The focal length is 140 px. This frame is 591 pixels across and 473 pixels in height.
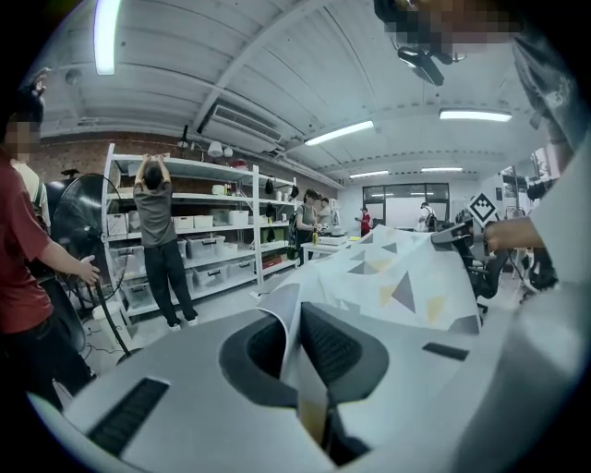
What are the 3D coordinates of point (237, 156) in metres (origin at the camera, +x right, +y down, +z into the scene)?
(-1.201, -1.593, 2.443)

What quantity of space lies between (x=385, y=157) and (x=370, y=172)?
69.3cm

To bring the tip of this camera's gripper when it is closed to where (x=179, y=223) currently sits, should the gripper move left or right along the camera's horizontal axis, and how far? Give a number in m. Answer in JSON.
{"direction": "left", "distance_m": 1.382}

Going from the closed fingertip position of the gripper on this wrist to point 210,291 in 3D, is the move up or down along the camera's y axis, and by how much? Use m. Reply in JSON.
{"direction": "down", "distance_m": 0.705}

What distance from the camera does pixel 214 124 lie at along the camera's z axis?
1542 mm

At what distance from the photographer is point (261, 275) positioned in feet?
7.49

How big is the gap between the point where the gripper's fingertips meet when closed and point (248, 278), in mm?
2212

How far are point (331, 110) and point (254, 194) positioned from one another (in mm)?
1878

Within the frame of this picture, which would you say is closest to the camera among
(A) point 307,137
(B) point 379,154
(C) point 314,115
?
(C) point 314,115

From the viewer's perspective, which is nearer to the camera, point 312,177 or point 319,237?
point 319,237

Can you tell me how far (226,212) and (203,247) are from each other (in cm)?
58.1

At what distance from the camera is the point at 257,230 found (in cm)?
218.7

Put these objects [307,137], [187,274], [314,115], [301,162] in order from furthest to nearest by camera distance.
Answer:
[301,162] > [307,137] > [314,115] > [187,274]

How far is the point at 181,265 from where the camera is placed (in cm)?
108.8

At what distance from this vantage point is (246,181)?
8.110 feet

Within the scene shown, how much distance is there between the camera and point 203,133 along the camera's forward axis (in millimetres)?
1698

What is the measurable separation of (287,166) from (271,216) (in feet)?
5.58

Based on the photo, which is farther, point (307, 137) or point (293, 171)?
point (293, 171)

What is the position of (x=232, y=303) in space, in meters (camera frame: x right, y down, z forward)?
(-0.871, 0.904, 1.644)

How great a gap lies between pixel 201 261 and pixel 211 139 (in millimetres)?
2064

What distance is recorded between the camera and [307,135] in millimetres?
2485

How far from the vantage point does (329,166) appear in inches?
166.28

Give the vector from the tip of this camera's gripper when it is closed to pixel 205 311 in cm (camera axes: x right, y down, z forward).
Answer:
(-114.4, 88.6, 129.3)

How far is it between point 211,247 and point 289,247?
3.833 ft

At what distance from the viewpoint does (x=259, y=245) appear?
223.1 centimetres

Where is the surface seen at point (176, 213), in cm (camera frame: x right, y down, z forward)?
(-179.1, -32.6, 166.7)

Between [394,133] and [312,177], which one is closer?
[394,133]
